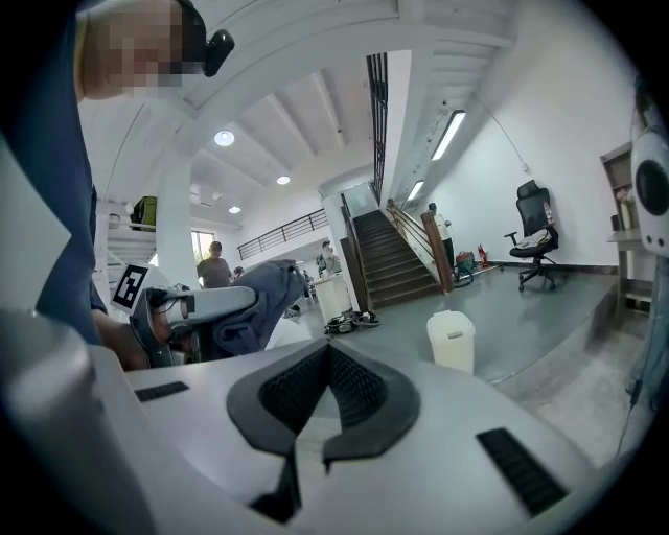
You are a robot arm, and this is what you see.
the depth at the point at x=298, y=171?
7173 millimeters.
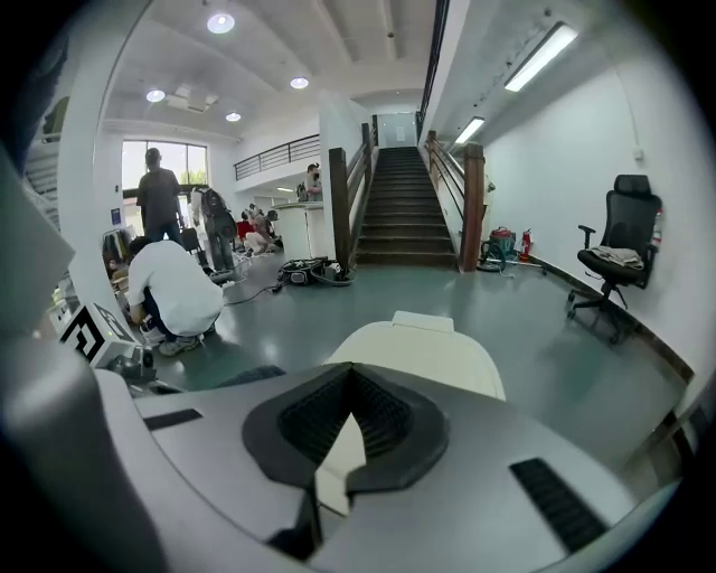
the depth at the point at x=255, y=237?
3255 millimeters.
